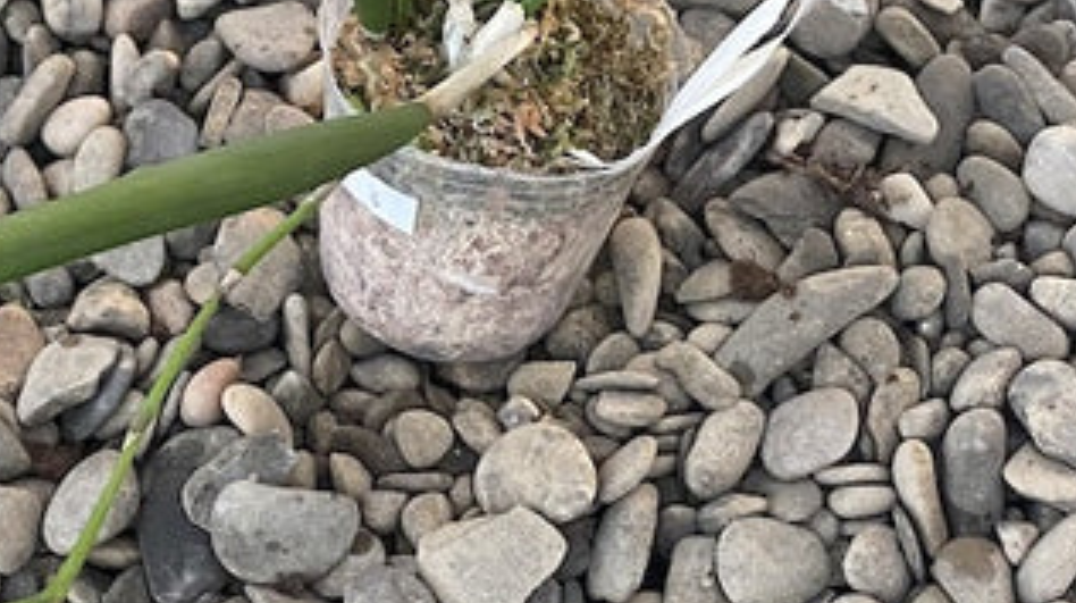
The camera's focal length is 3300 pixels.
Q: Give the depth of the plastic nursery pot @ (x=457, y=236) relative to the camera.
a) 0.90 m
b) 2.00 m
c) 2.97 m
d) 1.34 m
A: a) 0.90 m
